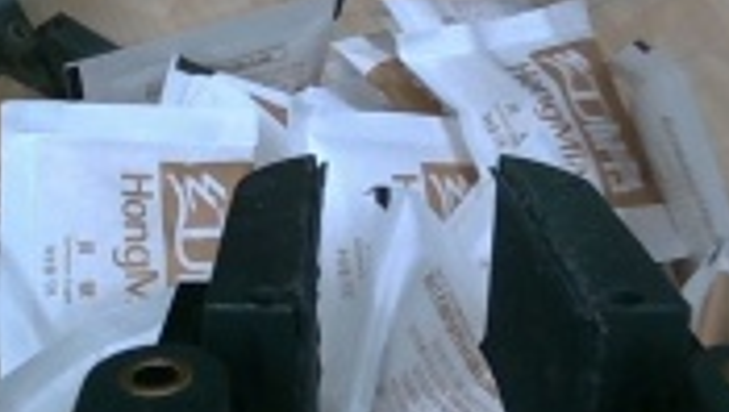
> Which is closer to where the photo was taken from, the surface at (139, 372) or the white paper sachet @ (393, 272)?
the surface at (139, 372)
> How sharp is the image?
The image is blurry and low in resolution, so the small print is hard to read.
> How much farther from the camera is the surface at (385, 52) than the surface at (285, 264)? Give it in inches.
roughly 5.2 in
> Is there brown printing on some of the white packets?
Yes, there is
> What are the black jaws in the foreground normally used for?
Gripping and picking up objects
> what is distance between the white paper sachet @ (393, 272) and the surface at (139, 372)
Give it in inches.
roughly 3.1 in
> Let me know the depth of the surface at (218, 222). Give it in inches.
roughly 6.8 in
